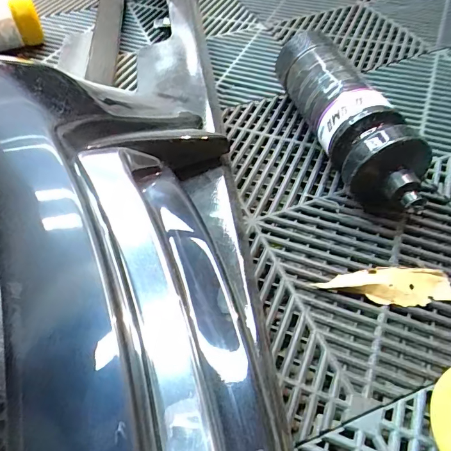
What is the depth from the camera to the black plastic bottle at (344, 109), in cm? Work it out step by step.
Opposite edges: (279, 53), (421, 203)
Actual span parallel to the image plane ≈ 23.1 cm
Span in pixels = √((421 - 279)² + (203 - 53)²) = 207 px
Focal length ≈ 400 px
Depth = focal length × actual span / span in pixels = 400 × 23.1 / 207 = 44.6 cm
